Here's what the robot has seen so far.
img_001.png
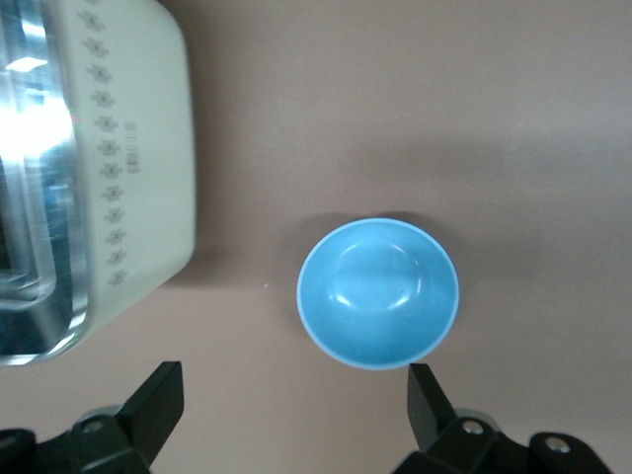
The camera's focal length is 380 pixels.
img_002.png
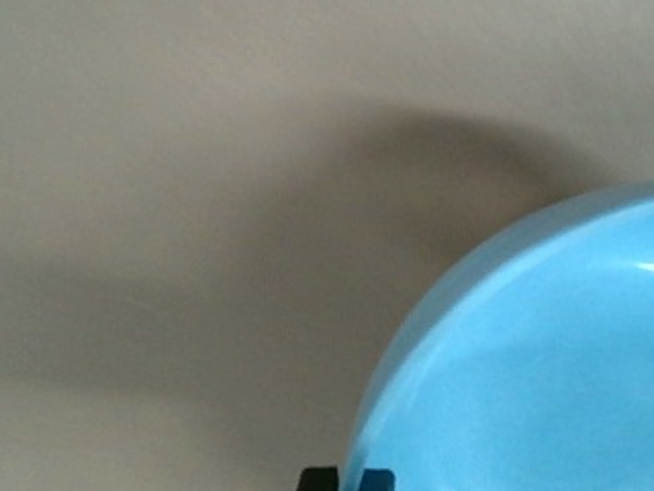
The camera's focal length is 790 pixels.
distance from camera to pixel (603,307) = 6.7 inches
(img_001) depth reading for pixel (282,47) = 12.9 inches
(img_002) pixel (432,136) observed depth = 7.9 inches
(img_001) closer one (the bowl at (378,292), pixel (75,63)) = Pixel (75,63)
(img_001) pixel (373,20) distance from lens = 12.5 inches
